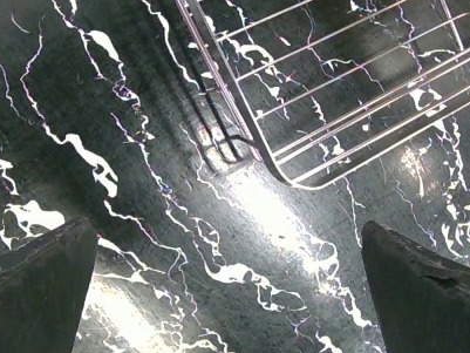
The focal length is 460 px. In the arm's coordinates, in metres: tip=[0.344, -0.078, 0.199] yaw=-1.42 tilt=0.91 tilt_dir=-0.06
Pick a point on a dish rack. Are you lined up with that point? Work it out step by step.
Dish rack: at (353, 14)
Where the gripper would land if it went straight down: (166, 202)
Gap right in the picture ≈ 0.146 m
Gap up in the picture ≈ 0.150 m
Picture right, in the arm's axes = (cos(yaw), sin(yaw)) = (cos(-1.42), sin(-1.42)) = (0.150, -0.989)
Picture up, in the arm's axes = (-sin(yaw), cos(yaw)) = (0.989, 0.150)
Move = gap right × picture right + gap up × picture up = 0.146 × (0.150, -0.989) + 0.150 × (0.989, 0.150) = (0.170, -0.122) m
New position = tip + move = (0.344, -0.078) + (0.170, -0.122) = (0.514, -0.200) m
Distance to move = √(0.170² + (-0.122)²) = 0.209 m
Lined up (within 0.02 m)? 0.209 ≥ 0.02, so no
